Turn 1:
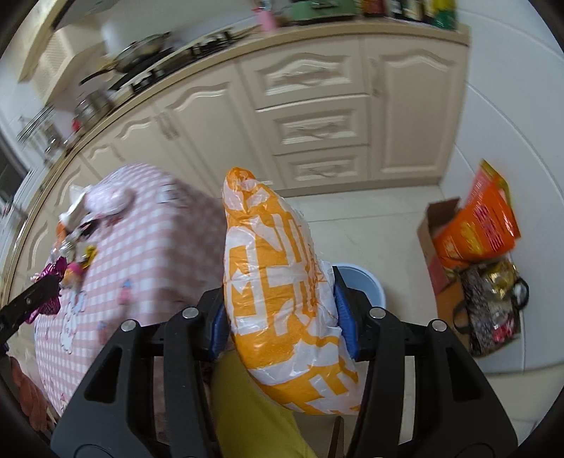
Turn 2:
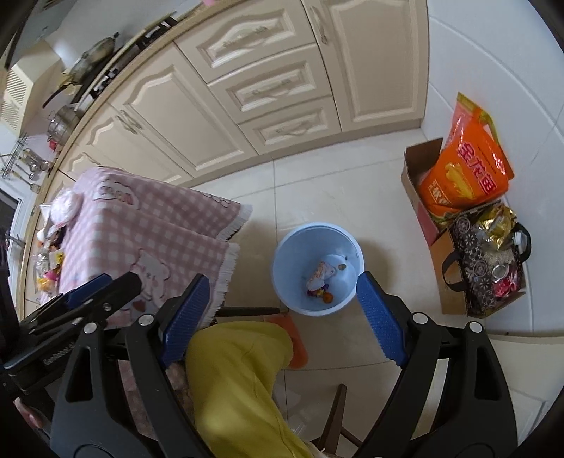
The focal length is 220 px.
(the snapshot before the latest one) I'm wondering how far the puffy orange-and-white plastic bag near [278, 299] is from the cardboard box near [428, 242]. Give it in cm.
~80.6 cm
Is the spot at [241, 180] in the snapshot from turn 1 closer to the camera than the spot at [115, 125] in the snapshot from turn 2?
yes
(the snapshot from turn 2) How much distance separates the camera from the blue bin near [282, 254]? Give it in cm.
~61.2 cm
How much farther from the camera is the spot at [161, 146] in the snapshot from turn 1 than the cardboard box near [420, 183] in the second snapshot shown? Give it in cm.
18.2 cm
